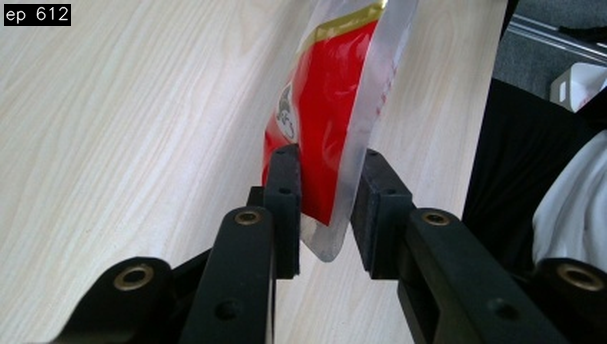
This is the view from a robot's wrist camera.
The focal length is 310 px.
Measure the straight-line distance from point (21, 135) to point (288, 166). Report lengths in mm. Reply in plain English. 298 millimetres or so.
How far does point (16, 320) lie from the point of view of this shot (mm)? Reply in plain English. It's about 228 millimetres away.
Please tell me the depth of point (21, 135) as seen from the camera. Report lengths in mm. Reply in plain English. It's 271 millimetres away.
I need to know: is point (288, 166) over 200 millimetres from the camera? No.
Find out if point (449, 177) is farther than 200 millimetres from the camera Yes.
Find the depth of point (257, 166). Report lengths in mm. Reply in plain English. I'd estimate 273 millimetres.
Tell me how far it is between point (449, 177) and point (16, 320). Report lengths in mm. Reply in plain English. Close to 364 millimetres.
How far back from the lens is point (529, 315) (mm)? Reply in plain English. Around 49 millimetres.
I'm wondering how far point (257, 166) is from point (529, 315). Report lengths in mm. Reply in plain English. That's roughly 238 millimetres.
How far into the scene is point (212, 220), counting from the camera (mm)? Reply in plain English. Looks like 257 millimetres.
